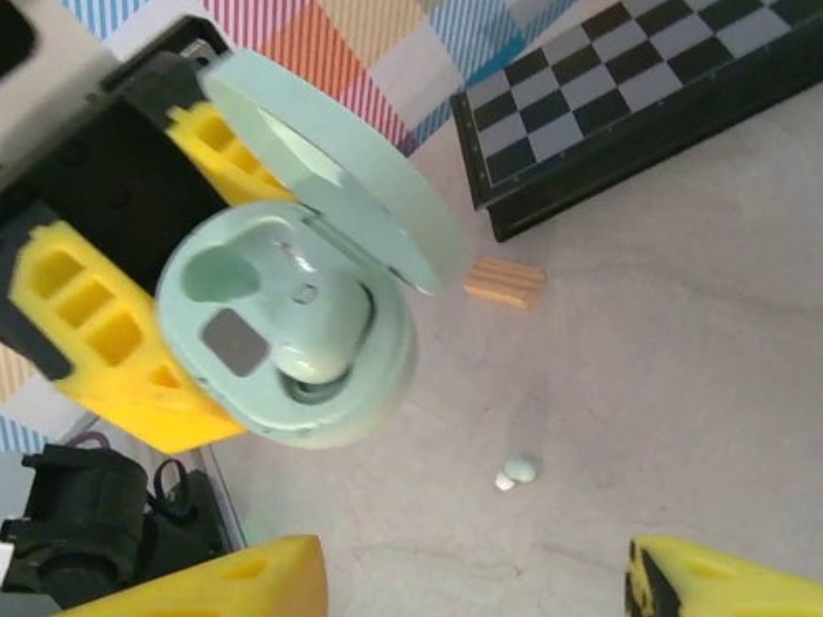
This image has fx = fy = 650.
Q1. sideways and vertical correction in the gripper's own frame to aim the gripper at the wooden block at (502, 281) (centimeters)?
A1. right 2.6 centimeters; down 11.6 centimeters

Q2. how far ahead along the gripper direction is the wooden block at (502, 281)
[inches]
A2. about 15.3 inches

